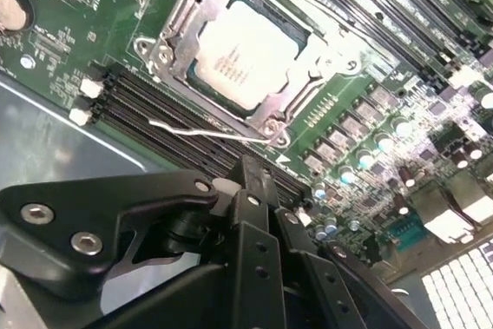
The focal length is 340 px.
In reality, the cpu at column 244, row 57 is 4.8 cm wide.
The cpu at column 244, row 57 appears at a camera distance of 17.4 cm.
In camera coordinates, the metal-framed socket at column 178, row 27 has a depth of 17.0 cm.
